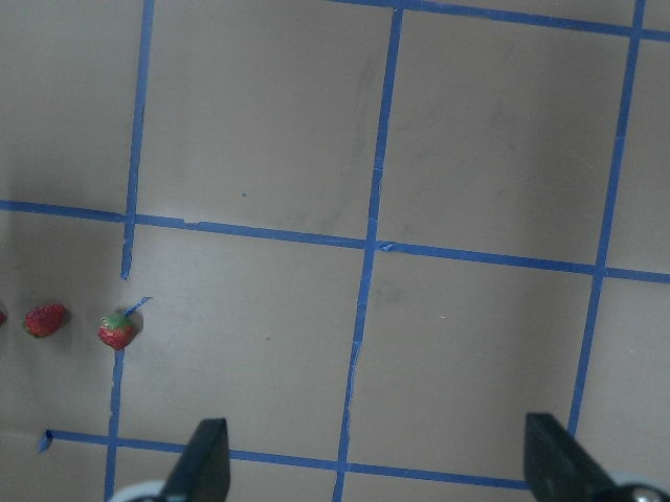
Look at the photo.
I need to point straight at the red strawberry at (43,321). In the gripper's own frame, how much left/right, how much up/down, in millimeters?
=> left by 301 mm; down by 42 mm
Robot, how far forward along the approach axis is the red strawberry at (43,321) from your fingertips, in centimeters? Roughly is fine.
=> 31 cm
